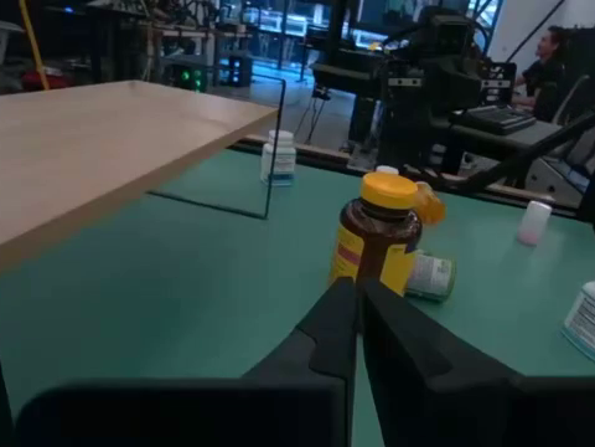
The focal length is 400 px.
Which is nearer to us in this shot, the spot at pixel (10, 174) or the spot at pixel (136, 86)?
spot at pixel (10, 174)
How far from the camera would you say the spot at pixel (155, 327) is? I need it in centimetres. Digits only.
34.0
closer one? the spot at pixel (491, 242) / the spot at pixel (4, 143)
spot at pixel (4, 143)
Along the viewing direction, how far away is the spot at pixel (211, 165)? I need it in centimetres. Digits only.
70.7
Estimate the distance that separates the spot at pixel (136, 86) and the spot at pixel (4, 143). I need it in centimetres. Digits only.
26.6
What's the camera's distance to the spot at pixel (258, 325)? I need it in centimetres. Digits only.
35.5
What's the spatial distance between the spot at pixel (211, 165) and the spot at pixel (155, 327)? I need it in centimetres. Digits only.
41.3
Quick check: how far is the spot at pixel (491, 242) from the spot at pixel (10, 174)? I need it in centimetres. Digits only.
56.4
